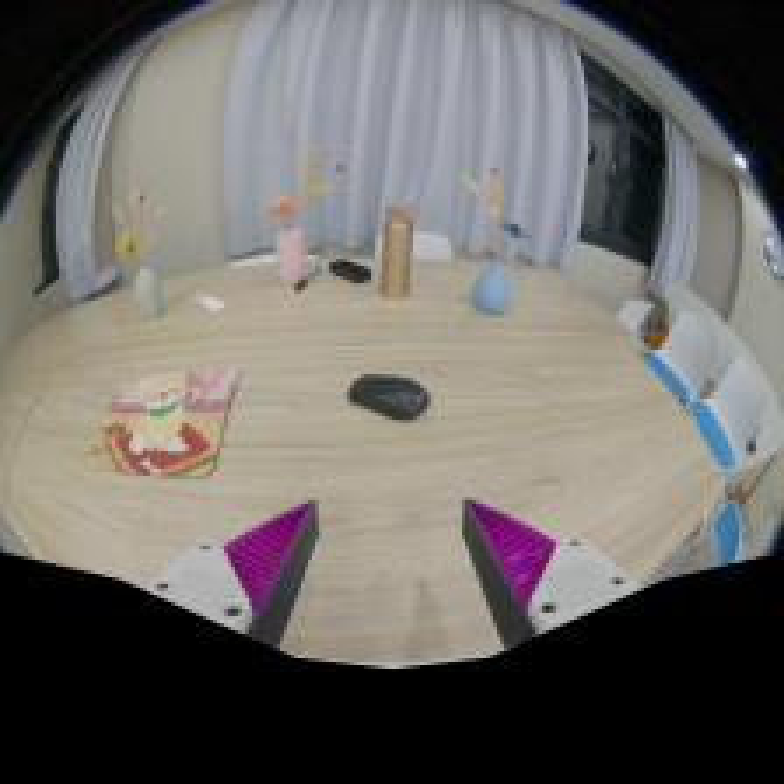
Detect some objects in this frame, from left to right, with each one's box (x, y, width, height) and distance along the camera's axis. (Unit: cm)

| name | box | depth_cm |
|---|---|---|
| cartoon dog mouse pad | [88, 368, 150, 108] | 34.2 |
| light green vase | [136, 266, 28, 52] | 51.3 |
| small white object | [147, 539, 105, 95] | 7.0 |
| small white object | [192, 290, 32, 22] | 63.1 |
| artificial flower | [266, 196, 28, 21] | 54.7 |
| pink vase | [276, 228, 28, 59] | 62.9 |
| black computer mouse | [350, 374, 80, 46] | 39.1 |
| white chair | [374, 231, 78, 28] | 123.9 |
| brown bottle | [382, 203, 31, 95] | 56.0 |
| blue vase | [472, 259, 39, 56] | 61.4 |
| small white object | [528, 536, 112, 98] | 7.0 |
| white chair | [616, 301, 38, 35] | 115.0 |

